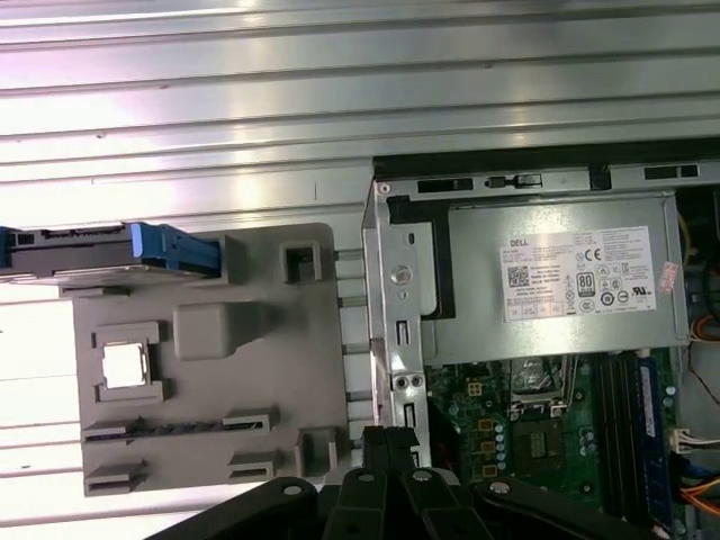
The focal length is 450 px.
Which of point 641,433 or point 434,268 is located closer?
point 434,268

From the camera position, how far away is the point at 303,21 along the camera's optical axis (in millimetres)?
384

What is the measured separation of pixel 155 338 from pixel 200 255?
0.336 feet

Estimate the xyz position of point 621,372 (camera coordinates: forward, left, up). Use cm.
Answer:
(35.8, -21.3, -7.8)

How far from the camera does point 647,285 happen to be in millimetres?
223

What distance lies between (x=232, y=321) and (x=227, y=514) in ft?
0.487

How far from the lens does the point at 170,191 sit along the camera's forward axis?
1.237ft

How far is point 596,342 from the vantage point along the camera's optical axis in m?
0.222

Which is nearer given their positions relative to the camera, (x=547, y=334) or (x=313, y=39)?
(x=547, y=334)

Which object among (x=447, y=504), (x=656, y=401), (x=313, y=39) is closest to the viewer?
(x=447, y=504)

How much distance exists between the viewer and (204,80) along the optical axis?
1.250 ft

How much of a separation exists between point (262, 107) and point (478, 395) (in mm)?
301

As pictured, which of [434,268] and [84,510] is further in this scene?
[84,510]

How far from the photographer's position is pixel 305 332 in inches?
14.52

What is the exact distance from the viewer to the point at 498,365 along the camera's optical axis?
1.184ft

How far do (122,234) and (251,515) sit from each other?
0.172 meters

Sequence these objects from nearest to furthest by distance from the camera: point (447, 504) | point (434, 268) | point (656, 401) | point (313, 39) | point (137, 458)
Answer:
point (447, 504) → point (434, 268) → point (656, 401) → point (137, 458) → point (313, 39)

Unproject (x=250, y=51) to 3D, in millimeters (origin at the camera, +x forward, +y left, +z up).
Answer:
(383, 93, 195)

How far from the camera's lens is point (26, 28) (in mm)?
380

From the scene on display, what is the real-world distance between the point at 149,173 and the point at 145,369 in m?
0.164

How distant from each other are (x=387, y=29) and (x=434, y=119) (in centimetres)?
9.0

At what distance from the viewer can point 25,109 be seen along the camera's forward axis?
1.239 feet

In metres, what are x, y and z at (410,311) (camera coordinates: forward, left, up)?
(0.207, -0.024, -0.016)
